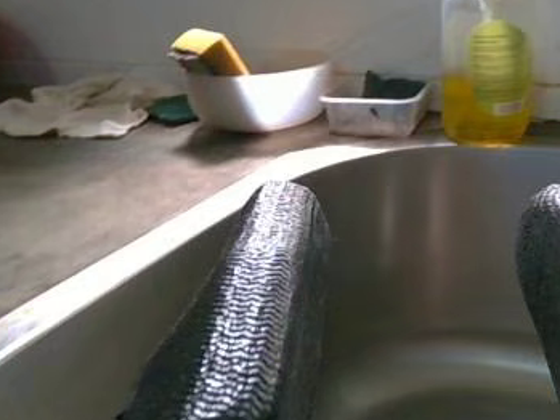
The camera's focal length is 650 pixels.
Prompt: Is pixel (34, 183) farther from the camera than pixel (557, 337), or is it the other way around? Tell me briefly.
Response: Of the two, pixel (34, 183) and pixel (557, 337), the farther is pixel (34, 183).

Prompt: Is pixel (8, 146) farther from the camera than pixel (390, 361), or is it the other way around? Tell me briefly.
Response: Of the two, pixel (8, 146) and pixel (390, 361), the farther is pixel (8, 146).

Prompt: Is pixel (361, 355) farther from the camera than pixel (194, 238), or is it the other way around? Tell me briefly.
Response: Of the two, pixel (361, 355) and pixel (194, 238), the farther is pixel (361, 355).

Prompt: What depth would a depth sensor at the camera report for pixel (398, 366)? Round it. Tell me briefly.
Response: The camera sees pixel (398, 366) at a depth of 53 cm.

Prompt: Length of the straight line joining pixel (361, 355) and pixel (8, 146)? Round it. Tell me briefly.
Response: Pixel (8, 146) lies at a distance from pixel (361, 355) of about 36 cm.

